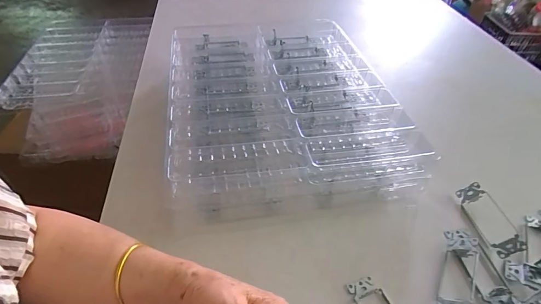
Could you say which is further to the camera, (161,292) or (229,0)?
(229,0)

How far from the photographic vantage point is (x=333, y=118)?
49.3 centimetres

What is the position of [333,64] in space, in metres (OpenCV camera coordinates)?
(0.117, -0.162, 0.598)

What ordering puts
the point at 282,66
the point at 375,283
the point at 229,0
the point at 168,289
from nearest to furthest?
1. the point at 168,289
2. the point at 375,283
3. the point at 282,66
4. the point at 229,0

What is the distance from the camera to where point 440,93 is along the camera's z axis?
2.070 feet

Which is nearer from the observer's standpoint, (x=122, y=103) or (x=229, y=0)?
(x=122, y=103)

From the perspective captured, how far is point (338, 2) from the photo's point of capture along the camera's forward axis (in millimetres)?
1026

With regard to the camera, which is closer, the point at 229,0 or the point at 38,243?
the point at 38,243

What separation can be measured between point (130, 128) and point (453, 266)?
537 mm

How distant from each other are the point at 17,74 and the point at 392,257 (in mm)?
915

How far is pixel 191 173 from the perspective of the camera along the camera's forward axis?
0.405 meters

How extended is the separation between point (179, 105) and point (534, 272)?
51.6cm

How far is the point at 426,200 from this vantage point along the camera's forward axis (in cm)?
46.1

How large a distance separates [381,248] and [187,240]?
24.7cm

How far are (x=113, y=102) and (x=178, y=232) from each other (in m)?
0.492

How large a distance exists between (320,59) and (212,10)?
1.864 ft

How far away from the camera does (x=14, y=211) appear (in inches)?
11.03

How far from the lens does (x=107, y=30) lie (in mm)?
986

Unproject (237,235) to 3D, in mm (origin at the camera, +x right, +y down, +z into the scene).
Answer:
(-43, 108, 416)

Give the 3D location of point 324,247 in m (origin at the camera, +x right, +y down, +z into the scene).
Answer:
(0.068, 0.120, 0.404)

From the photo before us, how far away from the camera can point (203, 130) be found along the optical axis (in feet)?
1.525

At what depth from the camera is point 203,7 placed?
1.017 meters

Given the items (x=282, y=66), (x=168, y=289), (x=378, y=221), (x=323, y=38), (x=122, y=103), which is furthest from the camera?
(x=122, y=103)
